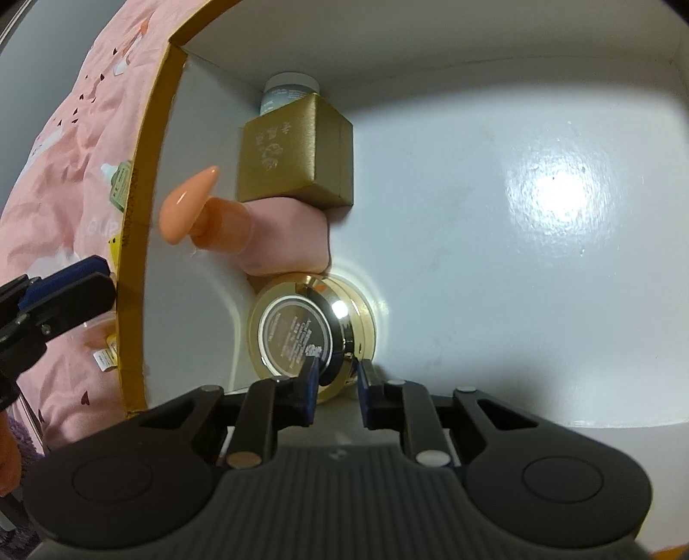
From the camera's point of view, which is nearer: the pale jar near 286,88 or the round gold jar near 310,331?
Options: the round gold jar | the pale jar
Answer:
the round gold jar
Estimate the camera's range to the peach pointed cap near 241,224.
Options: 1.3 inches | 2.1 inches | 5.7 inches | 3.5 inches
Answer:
5.7 inches
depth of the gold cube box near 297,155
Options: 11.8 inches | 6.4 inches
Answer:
6.4 inches
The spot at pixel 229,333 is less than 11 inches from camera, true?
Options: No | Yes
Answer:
Yes
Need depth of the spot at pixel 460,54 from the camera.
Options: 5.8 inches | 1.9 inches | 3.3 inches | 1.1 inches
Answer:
5.8 inches
